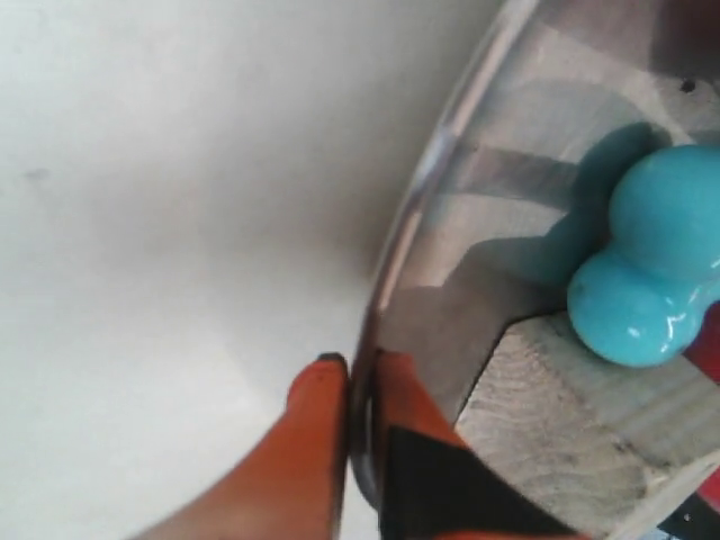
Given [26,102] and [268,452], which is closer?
[268,452]

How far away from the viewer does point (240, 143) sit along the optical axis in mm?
120

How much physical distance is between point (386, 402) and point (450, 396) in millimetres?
54

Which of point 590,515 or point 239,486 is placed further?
point 590,515

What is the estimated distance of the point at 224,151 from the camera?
0.120 meters

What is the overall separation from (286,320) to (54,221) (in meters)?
0.062

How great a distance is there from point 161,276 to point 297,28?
0.063m

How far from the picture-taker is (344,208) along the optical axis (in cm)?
14.0

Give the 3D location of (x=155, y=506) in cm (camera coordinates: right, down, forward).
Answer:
(-6.2, 8.0, 17.0)

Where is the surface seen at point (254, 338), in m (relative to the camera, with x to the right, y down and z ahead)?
(-0.028, 0.025, 0.150)

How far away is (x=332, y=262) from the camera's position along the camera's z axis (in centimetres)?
14.7

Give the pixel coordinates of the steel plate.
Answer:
[450, 156]

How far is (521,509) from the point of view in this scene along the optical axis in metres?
0.065

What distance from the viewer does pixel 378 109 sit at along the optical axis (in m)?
0.128

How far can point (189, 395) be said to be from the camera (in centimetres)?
15.1

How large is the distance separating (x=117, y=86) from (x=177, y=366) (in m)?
0.074

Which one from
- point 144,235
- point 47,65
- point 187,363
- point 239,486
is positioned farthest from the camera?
point 187,363

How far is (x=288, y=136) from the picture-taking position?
12.3 centimetres
